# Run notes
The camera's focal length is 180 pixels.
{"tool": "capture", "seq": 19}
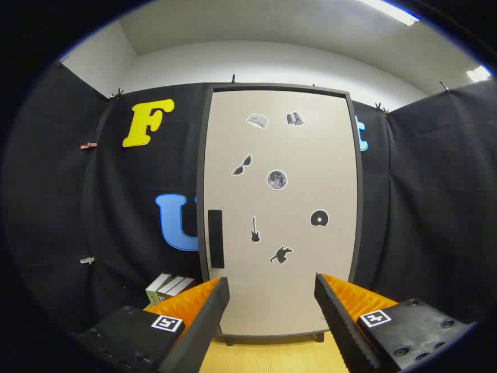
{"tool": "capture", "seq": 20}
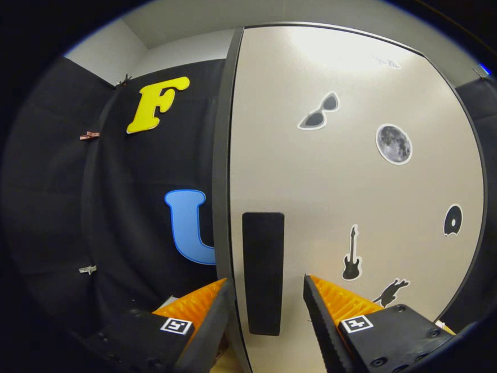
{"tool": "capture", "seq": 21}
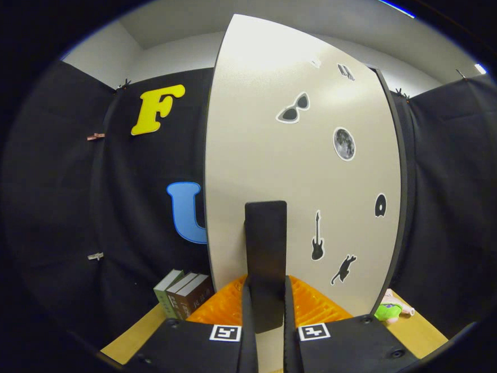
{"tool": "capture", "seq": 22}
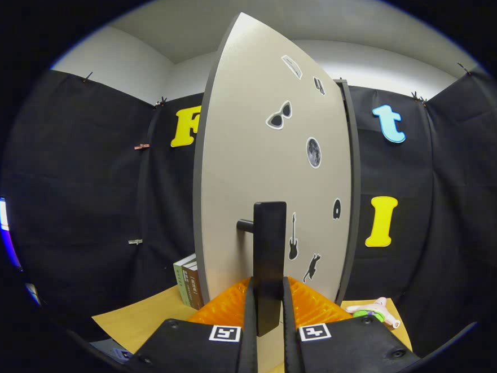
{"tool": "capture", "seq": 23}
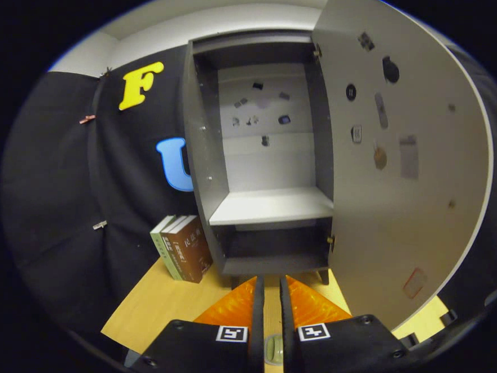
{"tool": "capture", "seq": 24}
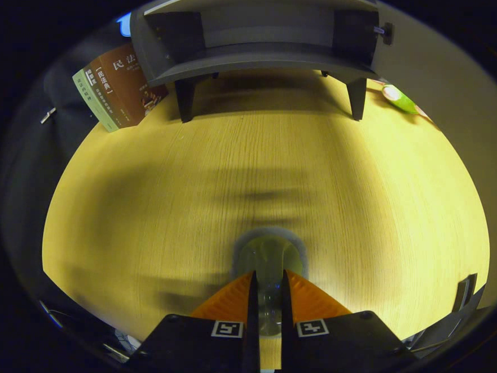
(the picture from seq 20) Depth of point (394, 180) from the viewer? About 13.9 centimetres.
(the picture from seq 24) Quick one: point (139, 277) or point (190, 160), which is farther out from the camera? Point (190, 160).
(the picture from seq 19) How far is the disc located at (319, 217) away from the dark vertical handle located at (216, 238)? About 23.7 centimetres.
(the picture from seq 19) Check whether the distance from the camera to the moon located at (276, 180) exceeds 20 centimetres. Yes.
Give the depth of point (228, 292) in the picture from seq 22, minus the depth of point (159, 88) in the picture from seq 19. -81.3 centimetres.
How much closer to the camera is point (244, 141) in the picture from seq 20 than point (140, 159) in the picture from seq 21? 60.6 centimetres.
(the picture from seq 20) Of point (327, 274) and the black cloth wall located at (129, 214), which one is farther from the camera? The black cloth wall located at (129, 214).
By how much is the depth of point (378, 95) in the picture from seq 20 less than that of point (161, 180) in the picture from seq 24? 10.7 centimetres.
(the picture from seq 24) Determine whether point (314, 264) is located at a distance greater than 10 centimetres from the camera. Yes.
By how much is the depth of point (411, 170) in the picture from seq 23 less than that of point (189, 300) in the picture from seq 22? 49.6 centimetres.
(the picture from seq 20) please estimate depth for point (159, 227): About 68.8 centimetres.
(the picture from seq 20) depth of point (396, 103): About 14.1 centimetres.
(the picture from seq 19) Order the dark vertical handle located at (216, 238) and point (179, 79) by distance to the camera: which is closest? The dark vertical handle located at (216, 238).
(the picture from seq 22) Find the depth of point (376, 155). About 80.9 centimetres.
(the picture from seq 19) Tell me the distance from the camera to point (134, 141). About 89.5 centimetres.
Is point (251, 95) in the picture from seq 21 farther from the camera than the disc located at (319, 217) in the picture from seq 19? No.
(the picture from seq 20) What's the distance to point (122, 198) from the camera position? About 70.7 centimetres.
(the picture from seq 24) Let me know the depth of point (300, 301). About 8.9 centimetres.
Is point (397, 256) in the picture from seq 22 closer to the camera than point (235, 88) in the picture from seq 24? No.
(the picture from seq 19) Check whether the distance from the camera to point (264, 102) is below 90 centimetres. Yes.
